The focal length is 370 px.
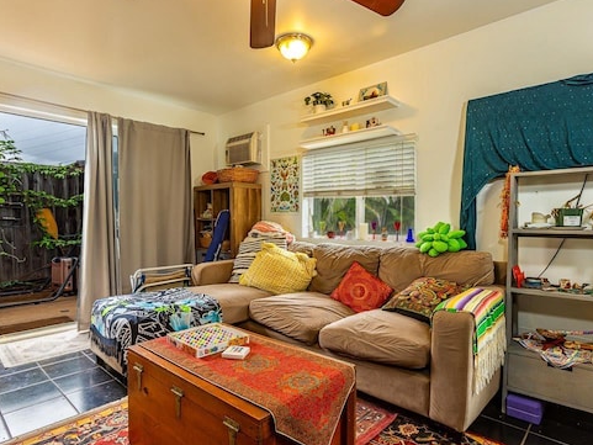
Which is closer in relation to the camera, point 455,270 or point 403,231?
point 455,270

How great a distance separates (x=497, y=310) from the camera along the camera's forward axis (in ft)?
6.69

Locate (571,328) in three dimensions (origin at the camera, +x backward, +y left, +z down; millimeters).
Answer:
(-2255, -1675, 649)

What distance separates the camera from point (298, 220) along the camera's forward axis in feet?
12.7

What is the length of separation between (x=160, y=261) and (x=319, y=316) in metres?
2.34

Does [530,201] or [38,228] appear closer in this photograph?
[530,201]

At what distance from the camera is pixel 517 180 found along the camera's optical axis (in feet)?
7.92

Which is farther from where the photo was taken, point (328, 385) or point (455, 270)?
point (455, 270)

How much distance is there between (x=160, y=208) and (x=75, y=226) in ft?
6.16

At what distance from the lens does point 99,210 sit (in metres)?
3.63

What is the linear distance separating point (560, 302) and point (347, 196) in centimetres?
182

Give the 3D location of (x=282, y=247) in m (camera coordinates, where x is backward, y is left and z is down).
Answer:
(-3.55, 0.13, 0.24)

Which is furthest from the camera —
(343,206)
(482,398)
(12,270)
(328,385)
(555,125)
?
(12,270)

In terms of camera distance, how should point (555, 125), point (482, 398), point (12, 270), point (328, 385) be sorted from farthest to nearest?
point (12, 270), point (555, 125), point (482, 398), point (328, 385)

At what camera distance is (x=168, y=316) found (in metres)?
2.44

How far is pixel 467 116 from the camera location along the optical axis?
8.74 feet

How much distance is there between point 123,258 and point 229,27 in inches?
97.0

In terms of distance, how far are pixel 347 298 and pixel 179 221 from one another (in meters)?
2.33

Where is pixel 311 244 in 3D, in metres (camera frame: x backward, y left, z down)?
(-3.57, -0.14, 0.22)

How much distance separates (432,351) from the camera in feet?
5.97

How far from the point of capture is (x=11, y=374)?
257 centimetres

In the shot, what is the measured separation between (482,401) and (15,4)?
359cm

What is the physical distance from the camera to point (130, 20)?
251 centimetres
